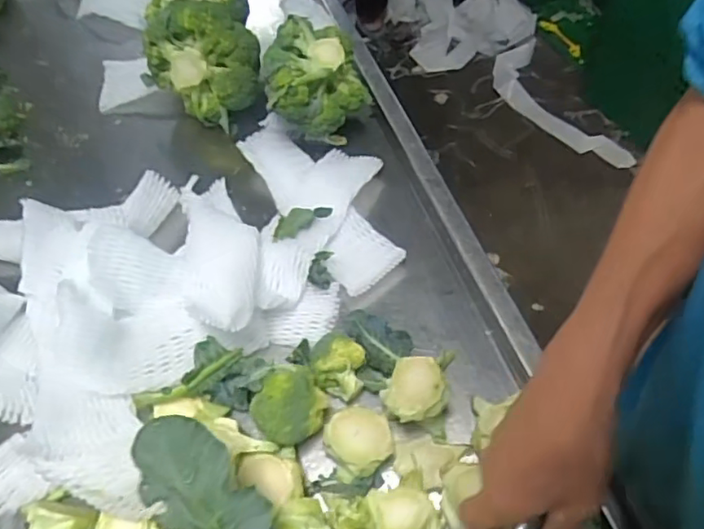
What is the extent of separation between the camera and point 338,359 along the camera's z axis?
0.498 metres

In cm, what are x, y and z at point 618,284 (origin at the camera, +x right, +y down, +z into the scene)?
(14.1, 1.1, 30.7)

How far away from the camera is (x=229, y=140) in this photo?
71.8cm

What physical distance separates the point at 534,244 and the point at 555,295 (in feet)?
0.451

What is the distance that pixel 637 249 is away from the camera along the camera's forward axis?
12.07 inches

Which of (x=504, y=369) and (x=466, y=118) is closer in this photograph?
(x=504, y=369)

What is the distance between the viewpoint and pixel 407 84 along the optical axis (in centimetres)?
177.4

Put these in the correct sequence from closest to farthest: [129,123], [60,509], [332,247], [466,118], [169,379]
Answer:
[60,509], [169,379], [332,247], [129,123], [466,118]

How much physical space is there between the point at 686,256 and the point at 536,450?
0.419ft

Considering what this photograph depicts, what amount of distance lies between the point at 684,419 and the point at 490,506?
11.4cm

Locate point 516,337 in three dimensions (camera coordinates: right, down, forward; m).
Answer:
(0.141, 0.063, 0.499)

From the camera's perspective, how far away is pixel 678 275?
29.9cm

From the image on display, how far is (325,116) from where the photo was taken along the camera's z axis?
24.60 inches

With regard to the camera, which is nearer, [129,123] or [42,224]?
[42,224]

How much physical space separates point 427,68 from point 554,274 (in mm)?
820

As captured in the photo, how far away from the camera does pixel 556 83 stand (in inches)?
68.90

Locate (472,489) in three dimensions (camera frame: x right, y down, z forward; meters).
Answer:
(0.092, 0.172, 0.451)

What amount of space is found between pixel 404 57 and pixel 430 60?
3.35 inches

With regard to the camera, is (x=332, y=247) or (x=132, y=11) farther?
(x=132, y=11)

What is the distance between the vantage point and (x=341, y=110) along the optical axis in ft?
2.075

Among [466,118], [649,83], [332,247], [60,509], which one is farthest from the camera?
[466,118]

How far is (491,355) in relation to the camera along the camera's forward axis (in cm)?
52.3

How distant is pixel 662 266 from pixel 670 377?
0.192 feet
